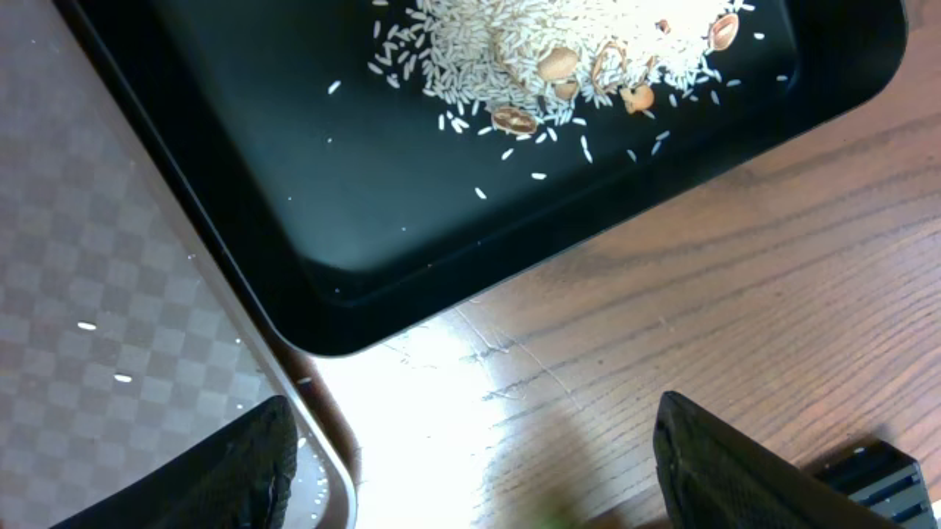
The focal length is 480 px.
The off-center distance of the black tray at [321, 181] from the gripper centerline is 65 mm left.
The axial distance from the jaws to the black tray is 134 mm.
In the wrist camera image, the vertical offset of the black tray from the gripper's pointing line is 16 mm up.
